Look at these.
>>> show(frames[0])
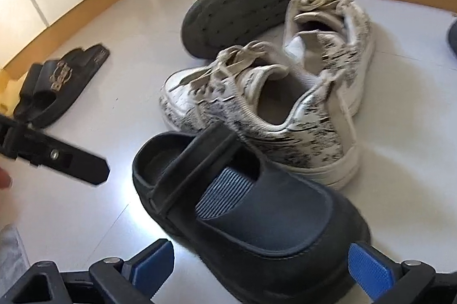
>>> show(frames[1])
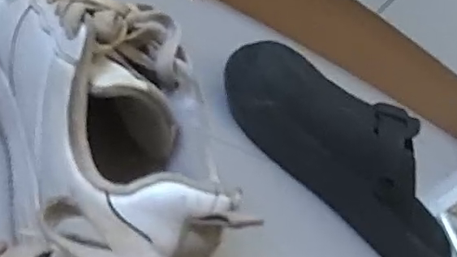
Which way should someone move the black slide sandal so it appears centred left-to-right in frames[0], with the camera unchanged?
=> right
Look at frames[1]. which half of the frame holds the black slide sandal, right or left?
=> right
